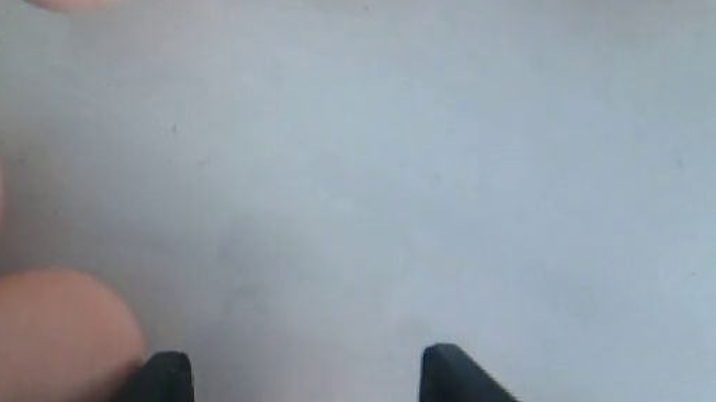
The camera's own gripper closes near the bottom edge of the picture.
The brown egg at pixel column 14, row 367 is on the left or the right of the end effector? left
